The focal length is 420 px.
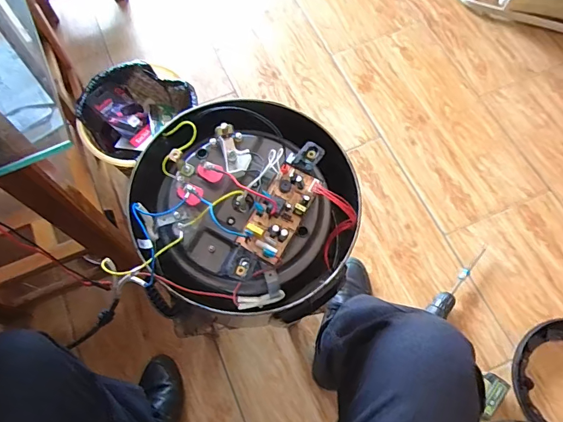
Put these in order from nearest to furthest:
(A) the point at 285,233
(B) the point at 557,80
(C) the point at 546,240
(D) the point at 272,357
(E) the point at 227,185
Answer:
(A) the point at 285,233
(E) the point at 227,185
(D) the point at 272,357
(C) the point at 546,240
(B) the point at 557,80

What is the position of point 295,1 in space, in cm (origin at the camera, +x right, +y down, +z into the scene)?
(3.8, -65.7, 132.2)

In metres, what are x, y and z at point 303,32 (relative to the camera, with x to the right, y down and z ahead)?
(0.060, -0.538, 1.273)

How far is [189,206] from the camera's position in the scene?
0.485 metres

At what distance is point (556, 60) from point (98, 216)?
1.309m

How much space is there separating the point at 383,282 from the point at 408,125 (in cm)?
44.0

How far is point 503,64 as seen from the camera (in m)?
1.260

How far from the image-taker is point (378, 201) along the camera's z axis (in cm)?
106.2

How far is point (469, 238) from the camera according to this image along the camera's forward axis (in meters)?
1.051

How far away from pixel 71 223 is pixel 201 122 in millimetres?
316

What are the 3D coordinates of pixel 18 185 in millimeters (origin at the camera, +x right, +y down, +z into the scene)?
(-324, -31, 479)

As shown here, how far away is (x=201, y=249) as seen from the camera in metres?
0.476

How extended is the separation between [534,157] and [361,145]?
0.436 m

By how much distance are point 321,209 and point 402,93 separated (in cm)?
82.1

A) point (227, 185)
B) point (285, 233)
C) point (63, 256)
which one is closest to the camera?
point (285, 233)

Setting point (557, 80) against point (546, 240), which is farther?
point (557, 80)

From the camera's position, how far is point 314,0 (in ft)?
4.311

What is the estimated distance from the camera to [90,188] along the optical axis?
0.873m

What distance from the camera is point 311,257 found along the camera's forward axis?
0.488 m

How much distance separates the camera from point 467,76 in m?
1.241

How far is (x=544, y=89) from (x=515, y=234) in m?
0.458

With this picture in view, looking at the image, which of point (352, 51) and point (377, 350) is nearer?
point (377, 350)
